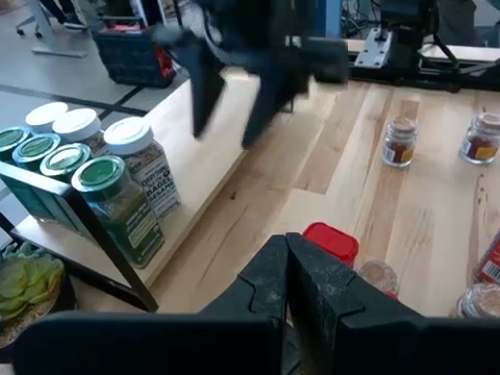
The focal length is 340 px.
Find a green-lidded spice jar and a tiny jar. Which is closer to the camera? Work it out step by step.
Green-lidded spice jar: pixel (113, 193), depth ≈ 27.6 cm
Tiny jar: pixel (484, 134), depth ≈ 42.1 cm
Comparison: 27.6 < 42.1
Answer: green-lidded spice jar
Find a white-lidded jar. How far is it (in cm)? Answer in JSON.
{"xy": [41, 119], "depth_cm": 34.4}
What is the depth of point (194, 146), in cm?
47.5
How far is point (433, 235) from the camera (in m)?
0.378
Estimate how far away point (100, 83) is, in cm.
295.9
